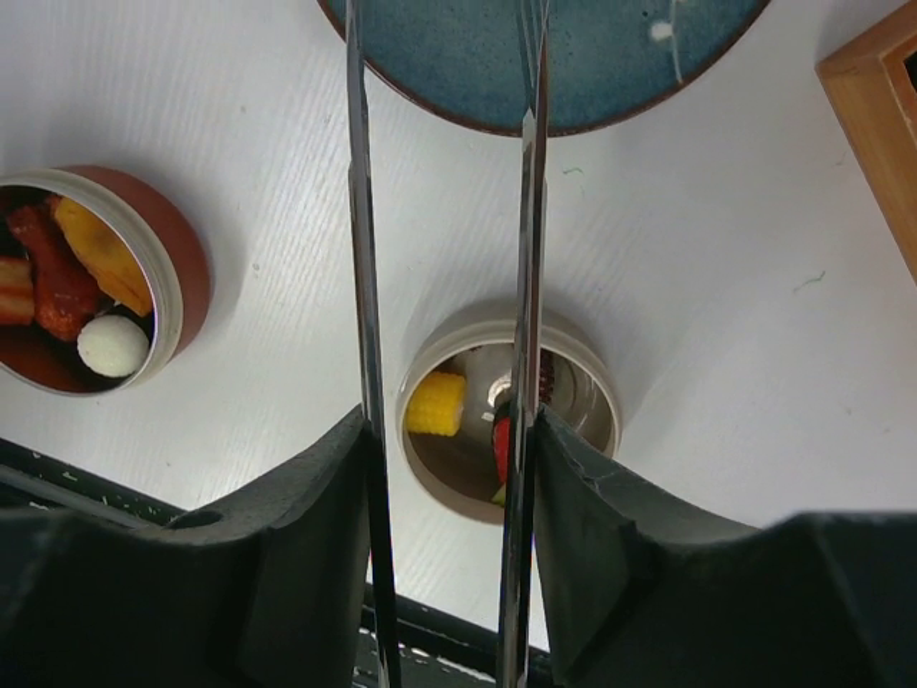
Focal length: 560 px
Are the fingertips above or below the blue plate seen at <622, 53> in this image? below
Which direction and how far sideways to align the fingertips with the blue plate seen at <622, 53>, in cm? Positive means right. 7.3
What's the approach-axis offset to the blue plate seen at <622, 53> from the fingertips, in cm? 16.7
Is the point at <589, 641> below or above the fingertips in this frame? below
